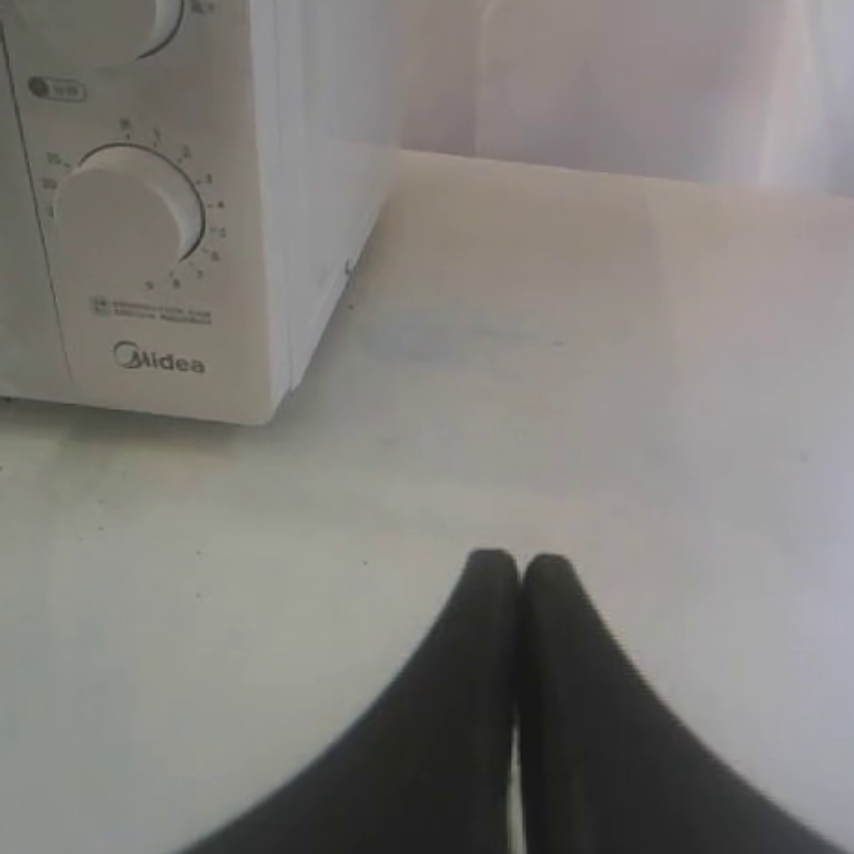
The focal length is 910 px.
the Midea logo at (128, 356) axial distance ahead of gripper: 242 mm
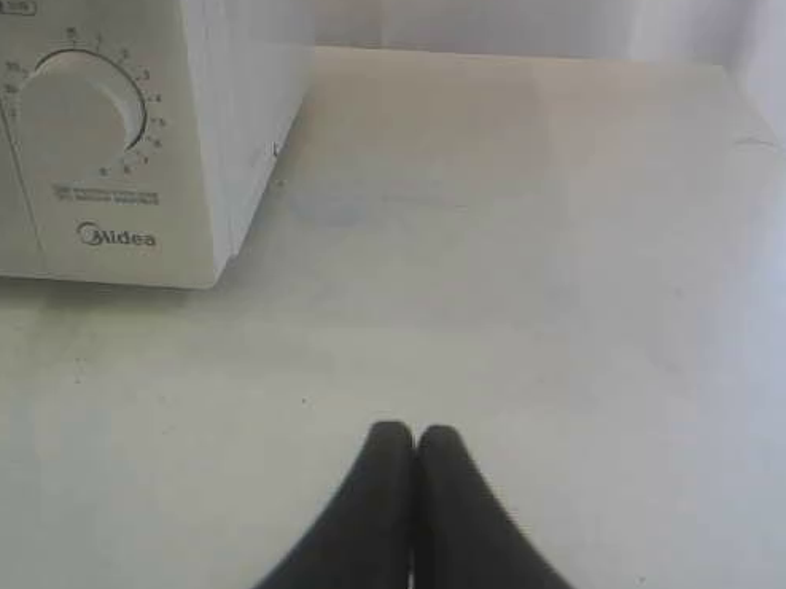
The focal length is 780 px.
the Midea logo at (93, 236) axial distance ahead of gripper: 243 mm
